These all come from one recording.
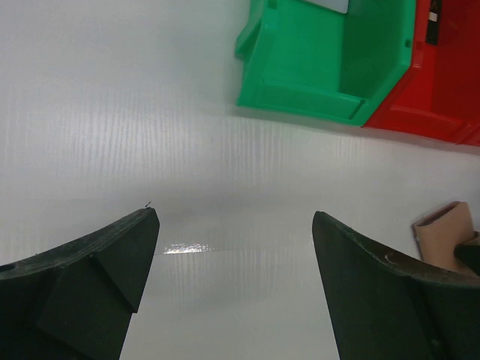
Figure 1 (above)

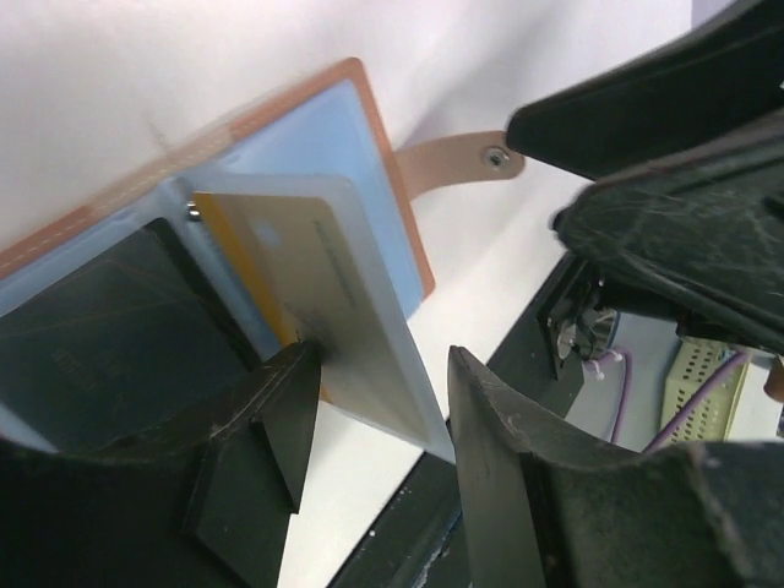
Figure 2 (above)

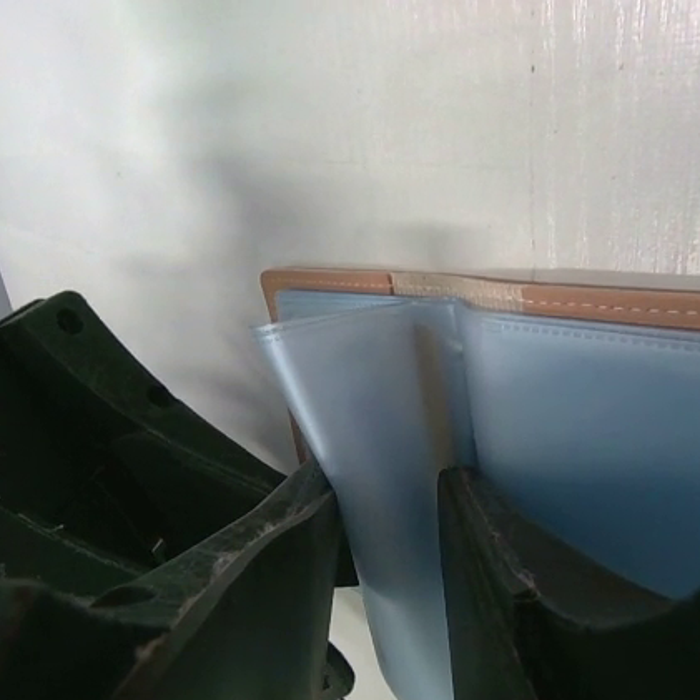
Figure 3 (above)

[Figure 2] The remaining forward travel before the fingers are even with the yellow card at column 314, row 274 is 0.9 centimeters.
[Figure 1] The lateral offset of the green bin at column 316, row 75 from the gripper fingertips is 7.5 centimeters to the right.
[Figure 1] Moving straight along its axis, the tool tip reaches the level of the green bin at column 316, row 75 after 17.5 centimeters.
